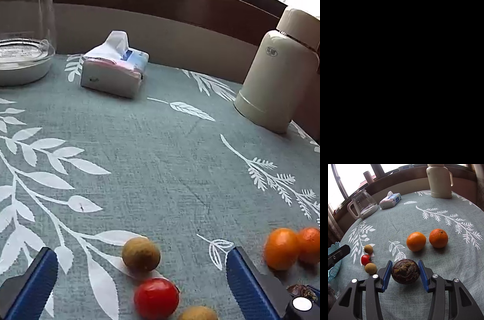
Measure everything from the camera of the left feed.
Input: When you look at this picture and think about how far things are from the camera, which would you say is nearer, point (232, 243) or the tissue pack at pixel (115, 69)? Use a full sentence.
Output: Of point (232, 243) and the tissue pack at pixel (115, 69), the camera is closer to point (232, 243).
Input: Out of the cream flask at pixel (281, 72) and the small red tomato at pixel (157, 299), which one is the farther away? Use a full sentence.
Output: Checking the cream flask at pixel (281, 72) against the small red tomato at pixel (157, 299), the farther from the camera turns out to be the cream flask.
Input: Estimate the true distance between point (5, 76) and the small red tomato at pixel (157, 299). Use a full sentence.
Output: distance from point (5, 76) to the small red tomato at pixel (157, 299) is roughly 374 mm
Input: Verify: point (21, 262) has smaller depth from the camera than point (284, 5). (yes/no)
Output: Yes.
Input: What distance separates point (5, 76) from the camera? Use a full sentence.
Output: Relative to the camera, point (5, 76) sits at a depth of 346 mm.
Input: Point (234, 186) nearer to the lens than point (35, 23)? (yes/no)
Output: Yes.
